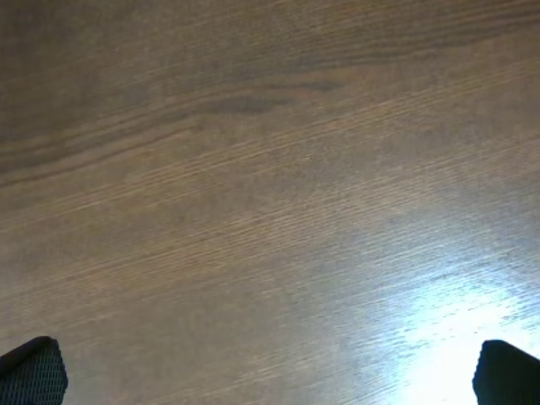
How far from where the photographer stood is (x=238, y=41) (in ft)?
0.973

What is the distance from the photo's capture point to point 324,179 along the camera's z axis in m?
0.305

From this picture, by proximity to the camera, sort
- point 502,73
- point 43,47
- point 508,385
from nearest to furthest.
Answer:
point 508,385, point 43,47, point 502,73

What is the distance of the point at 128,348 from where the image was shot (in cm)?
30.2

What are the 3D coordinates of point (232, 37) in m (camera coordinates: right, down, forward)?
(-0.026, -0.114, 0.296)

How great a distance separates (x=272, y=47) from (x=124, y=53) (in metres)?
0.102

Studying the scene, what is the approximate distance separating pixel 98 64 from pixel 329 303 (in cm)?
23.1

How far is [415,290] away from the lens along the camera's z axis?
314mm

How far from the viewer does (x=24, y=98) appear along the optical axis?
28.9cm

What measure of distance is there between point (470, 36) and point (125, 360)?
1.104 ft

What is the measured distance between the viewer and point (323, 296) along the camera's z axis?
0.309 meters

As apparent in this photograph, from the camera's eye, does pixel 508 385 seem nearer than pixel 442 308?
Yes

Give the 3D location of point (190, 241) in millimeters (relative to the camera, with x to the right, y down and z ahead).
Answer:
(-56, 27, 301)

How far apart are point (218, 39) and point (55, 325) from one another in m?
0.229

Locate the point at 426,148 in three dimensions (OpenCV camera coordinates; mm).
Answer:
(112, -39, 309)

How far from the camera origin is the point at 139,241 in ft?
0.980

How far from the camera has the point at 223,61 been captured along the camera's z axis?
297 millimetres

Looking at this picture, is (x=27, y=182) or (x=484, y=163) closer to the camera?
(x=27, y=182)

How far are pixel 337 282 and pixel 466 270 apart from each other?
0.314ft

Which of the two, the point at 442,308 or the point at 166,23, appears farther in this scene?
the point at 442,308

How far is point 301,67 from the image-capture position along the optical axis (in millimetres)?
300

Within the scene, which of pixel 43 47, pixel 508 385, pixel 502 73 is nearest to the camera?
pixel 508 385

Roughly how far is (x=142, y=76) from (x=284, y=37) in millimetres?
101
